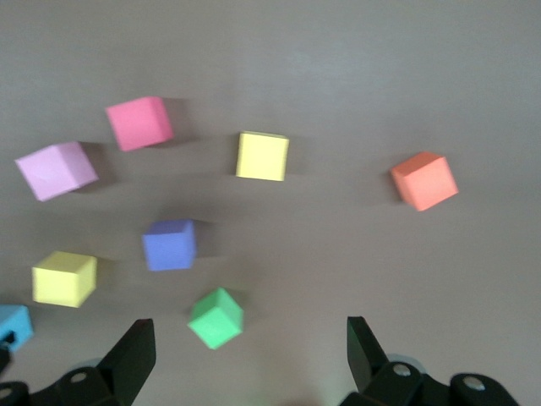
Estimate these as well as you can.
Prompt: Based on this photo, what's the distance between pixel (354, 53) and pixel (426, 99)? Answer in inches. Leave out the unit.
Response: 5.2

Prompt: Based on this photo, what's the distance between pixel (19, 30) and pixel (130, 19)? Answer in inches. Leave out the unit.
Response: 6.0

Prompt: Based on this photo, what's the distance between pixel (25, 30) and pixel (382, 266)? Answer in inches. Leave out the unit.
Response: 25.6

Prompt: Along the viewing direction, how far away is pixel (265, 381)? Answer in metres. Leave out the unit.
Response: 0.643

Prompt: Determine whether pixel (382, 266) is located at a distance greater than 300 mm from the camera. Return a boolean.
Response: True

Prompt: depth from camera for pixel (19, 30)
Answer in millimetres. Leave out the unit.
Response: 445

